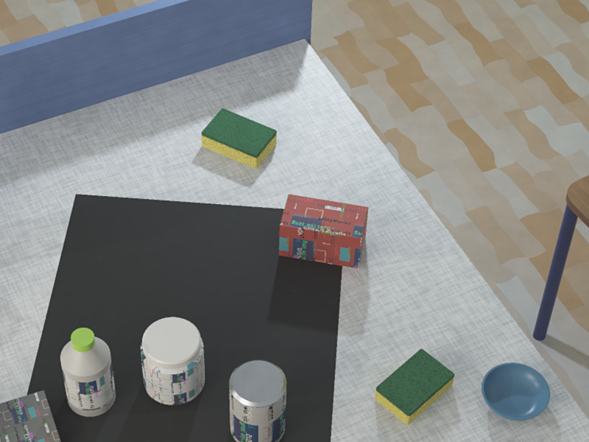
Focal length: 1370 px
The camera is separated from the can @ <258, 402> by 1.7 m.
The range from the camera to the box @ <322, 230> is 2.0 m.
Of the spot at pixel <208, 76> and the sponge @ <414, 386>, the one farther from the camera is the spot at pixel <208, 76>.
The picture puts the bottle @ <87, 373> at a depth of 1.8 m.
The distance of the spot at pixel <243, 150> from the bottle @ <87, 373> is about 0.5 m.
